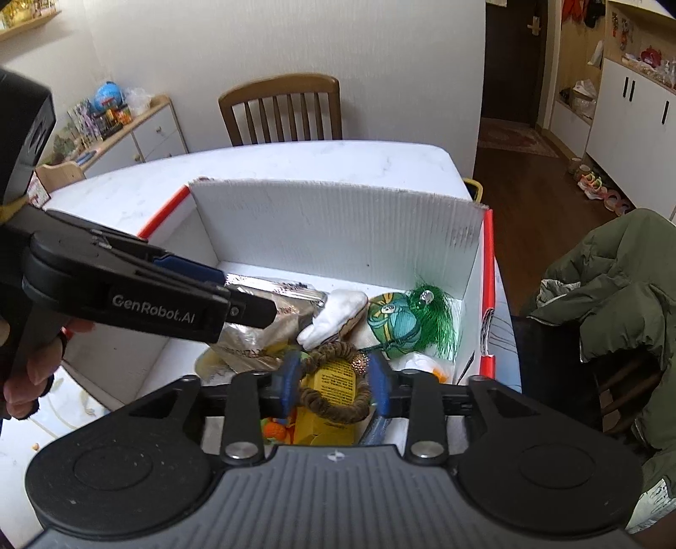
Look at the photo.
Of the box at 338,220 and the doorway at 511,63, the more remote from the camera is the doorway.
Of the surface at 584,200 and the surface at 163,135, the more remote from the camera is the surface at 584,200.
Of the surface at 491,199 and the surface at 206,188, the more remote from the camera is the surface at 491,199.
